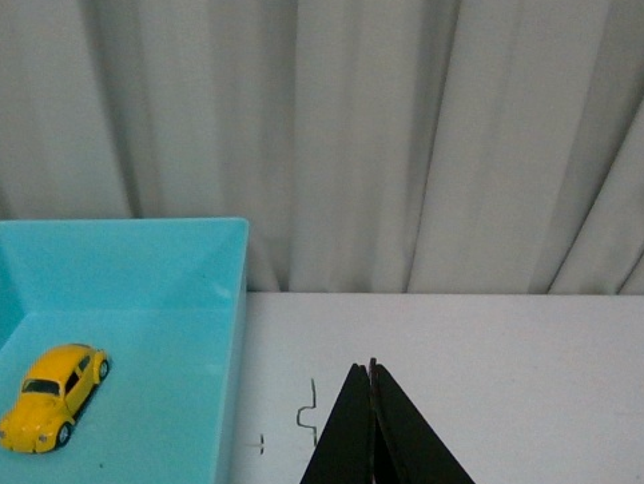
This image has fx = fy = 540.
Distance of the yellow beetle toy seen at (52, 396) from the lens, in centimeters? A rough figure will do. 39 centimetres.
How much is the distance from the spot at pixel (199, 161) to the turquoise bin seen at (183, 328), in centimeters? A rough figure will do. 16 centimetres.
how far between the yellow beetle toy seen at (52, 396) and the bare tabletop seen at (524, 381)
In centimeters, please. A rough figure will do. 39 centimetres.
